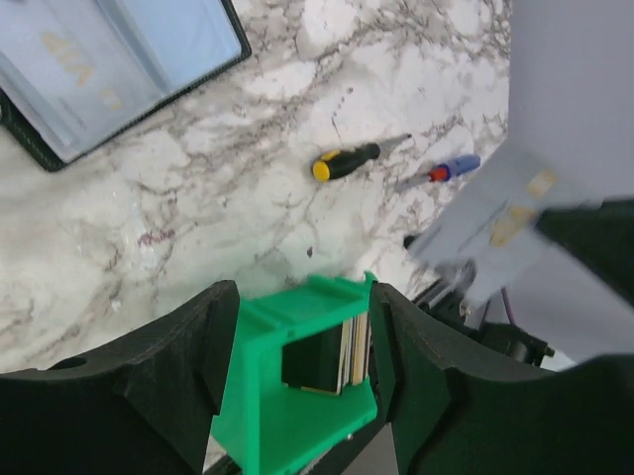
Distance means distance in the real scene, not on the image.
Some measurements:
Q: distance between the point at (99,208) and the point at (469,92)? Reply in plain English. distance from the point at (99,208) to the point at (469,92) is roughly 18.7in
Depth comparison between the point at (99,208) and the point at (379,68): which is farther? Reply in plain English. Out of the point at (99,208) and the point at (379,68), the one further from the camera is the point at (379,68).
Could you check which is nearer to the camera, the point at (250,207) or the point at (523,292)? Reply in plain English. From the camera's viewpoint, the closer of the point at (250,207) and the point at (523,292) is the point at (250,207).
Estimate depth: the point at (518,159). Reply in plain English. From where the picture was taken, the point at (518,159) is about 7.2in away.
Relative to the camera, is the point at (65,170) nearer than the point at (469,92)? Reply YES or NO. YES
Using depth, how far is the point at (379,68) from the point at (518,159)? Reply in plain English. Measured in 3D, the distance from the point at (379,68) to the point at (518,159) is 9.7in.
